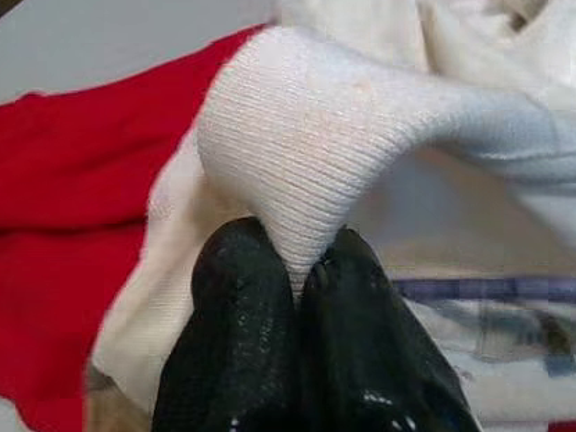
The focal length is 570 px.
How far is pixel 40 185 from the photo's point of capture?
0.329m

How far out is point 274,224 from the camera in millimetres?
77

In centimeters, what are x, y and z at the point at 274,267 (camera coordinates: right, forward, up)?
(-0.2, 7.1, -0.6)

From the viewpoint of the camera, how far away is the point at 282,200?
3.04 inches

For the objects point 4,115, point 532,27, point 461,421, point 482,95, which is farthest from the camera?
point 4,115

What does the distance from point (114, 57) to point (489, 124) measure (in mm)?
396

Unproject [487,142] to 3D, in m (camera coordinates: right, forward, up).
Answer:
(0.030, 0.087, 0.011)

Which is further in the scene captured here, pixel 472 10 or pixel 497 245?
pixel 472 10

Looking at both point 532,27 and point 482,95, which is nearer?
point 482,95

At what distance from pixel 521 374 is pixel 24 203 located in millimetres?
283

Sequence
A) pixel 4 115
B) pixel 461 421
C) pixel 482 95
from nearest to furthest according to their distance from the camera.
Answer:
pixel 461 421, pixel 482 95, pixel 4 115

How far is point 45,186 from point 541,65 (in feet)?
0.876

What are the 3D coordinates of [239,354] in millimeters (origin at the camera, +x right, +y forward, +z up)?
(-5, 62, -15)

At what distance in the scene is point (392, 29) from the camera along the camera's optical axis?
0.271m

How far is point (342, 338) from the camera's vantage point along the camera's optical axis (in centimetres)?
6.5

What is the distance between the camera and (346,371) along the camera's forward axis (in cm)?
6.2

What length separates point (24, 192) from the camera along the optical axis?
1.077 feet

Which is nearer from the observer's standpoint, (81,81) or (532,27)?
(532,27)

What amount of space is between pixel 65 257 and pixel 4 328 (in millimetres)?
47

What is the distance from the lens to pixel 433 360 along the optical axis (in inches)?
2.60

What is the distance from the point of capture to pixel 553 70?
23.5 cm

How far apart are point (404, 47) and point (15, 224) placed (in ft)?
0.755
